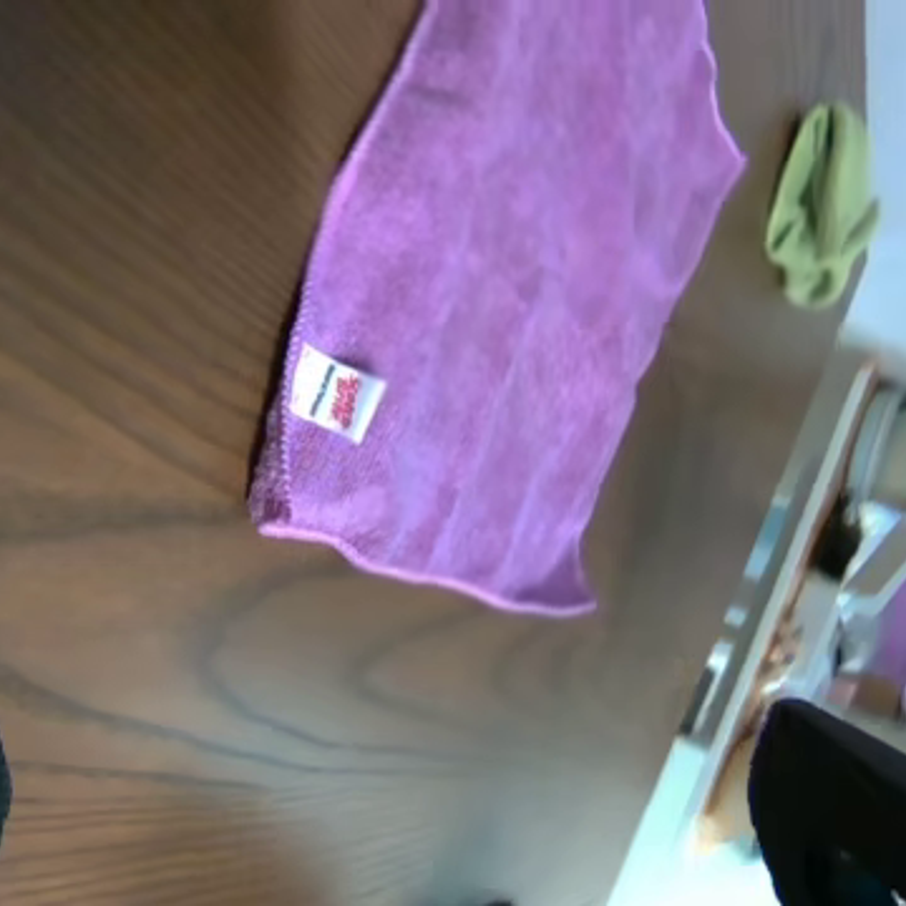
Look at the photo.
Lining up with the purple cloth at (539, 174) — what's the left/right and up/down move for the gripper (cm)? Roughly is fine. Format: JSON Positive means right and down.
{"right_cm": 7, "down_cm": -3}

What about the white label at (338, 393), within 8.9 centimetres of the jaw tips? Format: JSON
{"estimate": false}

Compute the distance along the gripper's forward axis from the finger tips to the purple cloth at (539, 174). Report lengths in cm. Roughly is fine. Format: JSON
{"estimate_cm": 27}

